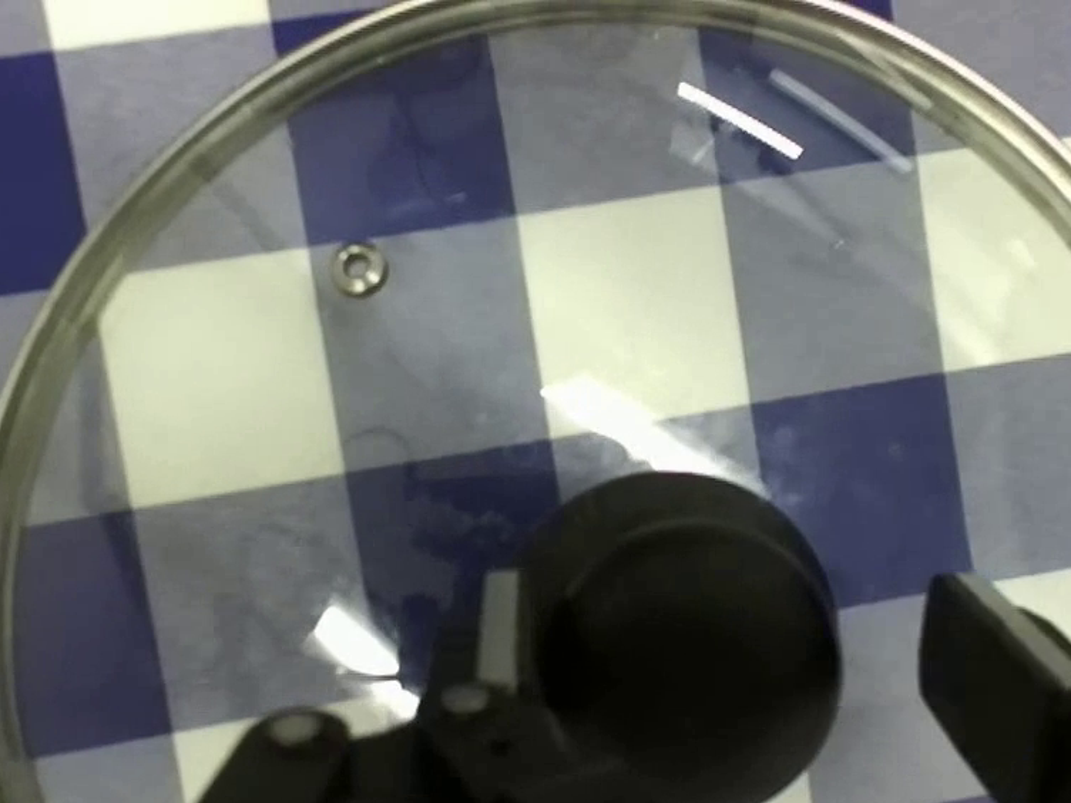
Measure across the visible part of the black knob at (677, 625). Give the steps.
True span ≈ 5.6 cm
Opposite edges: (565, 505), (807, 765)
Span in pixels = √((807 - 565)² + (765 - 505)²) = 355 px
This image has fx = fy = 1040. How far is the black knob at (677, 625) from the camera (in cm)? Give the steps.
Distance = focal length · true span / span in pixels = 1040 · 5.6 / 355 = 16.4 cm
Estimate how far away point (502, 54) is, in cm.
19.9
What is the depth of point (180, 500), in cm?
20.1
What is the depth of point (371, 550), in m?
0.20
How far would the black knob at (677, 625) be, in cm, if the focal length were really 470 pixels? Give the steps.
Distance = focal length · true span / span in pixels = 470 · 5.6 / 355 = 7.4 cm
